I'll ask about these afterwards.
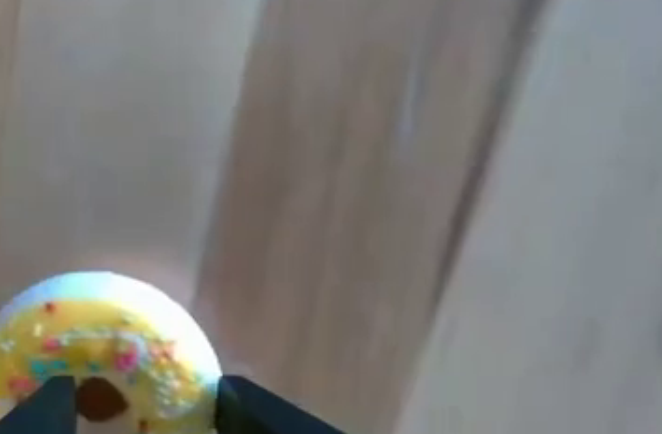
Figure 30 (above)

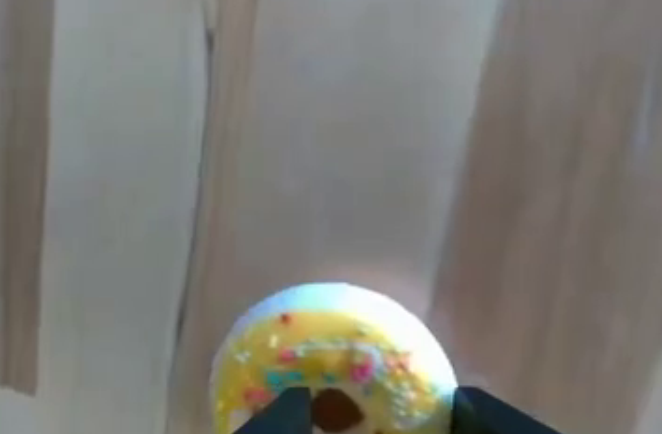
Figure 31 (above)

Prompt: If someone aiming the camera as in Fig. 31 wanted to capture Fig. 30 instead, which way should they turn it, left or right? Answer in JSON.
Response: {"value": "right"}

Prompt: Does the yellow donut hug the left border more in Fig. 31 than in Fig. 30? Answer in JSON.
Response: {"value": "no"}

